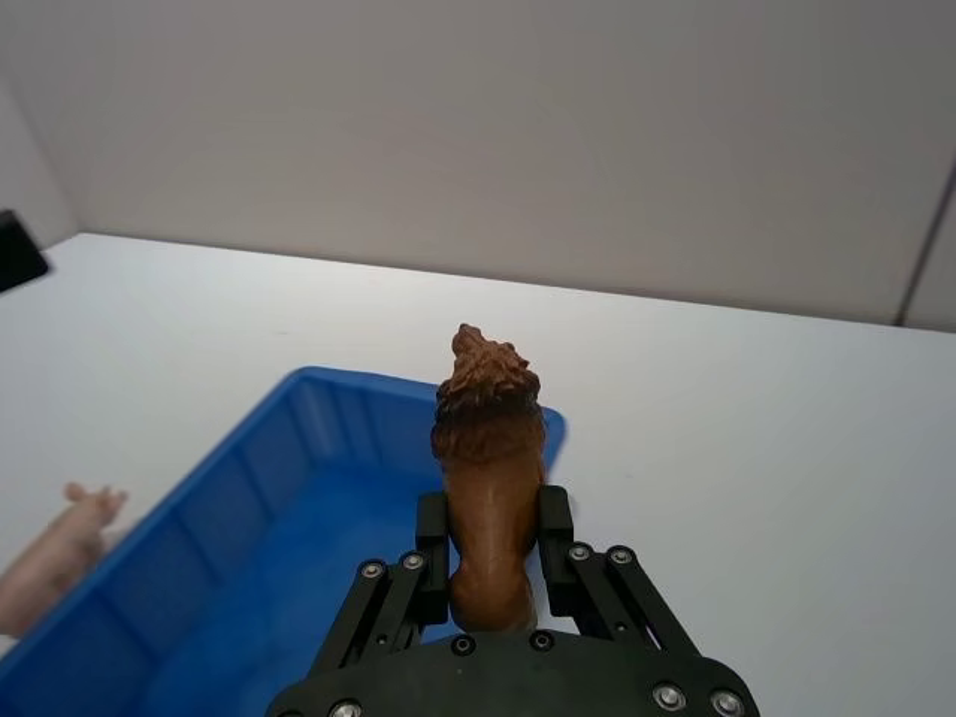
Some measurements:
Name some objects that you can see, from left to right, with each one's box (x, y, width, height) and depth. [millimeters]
1. blue plastic bin: [0, 367, 441, 350]; 318 mm
2. pink pig figurine: [0, 482, 127, 156]; 309 mm
3. black plastic part: [414, 491, 36, 135]; 130 mm

